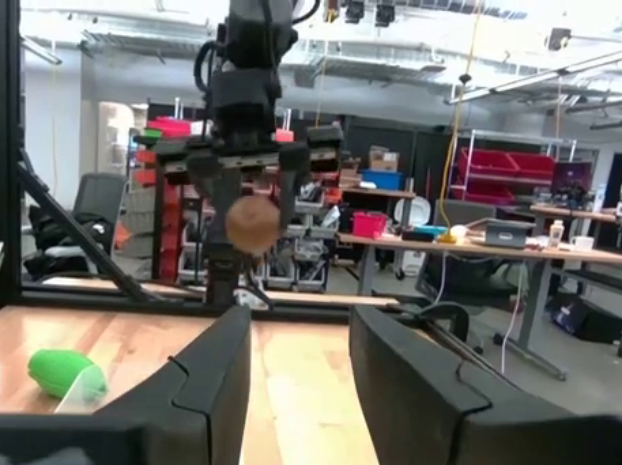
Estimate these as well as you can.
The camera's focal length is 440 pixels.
Question: Is the ball at (252,215) rightward of where the gripper currently is?
Answer: No

Question: After a 10 cm push forward along its pointing axis, is the end effector still shy of the ball at (252,215)?
Answer: Yes

